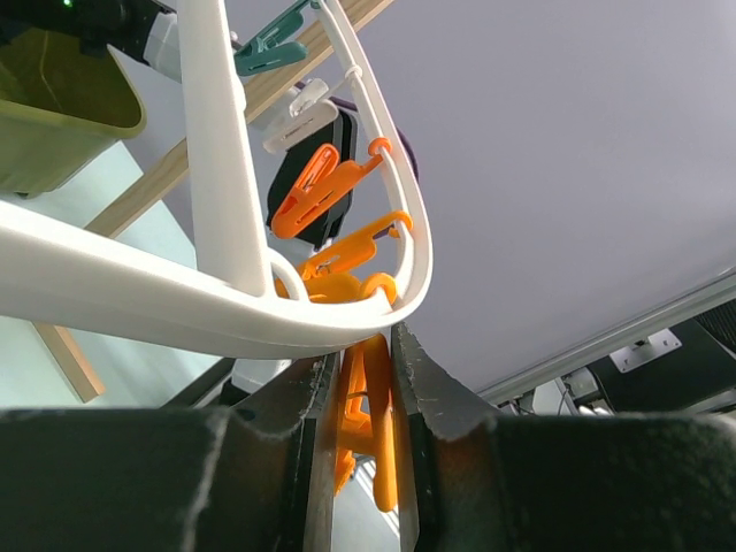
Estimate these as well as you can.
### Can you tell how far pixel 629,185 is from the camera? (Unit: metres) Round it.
About 0.70 m.

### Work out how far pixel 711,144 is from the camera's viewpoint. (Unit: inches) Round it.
Maybe 26 in.

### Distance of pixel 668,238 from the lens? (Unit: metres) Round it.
Maybe 0.71 m.

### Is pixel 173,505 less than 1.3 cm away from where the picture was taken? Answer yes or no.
no

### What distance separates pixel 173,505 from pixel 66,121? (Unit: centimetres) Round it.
51 cm or so.

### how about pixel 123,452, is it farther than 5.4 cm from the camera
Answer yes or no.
no

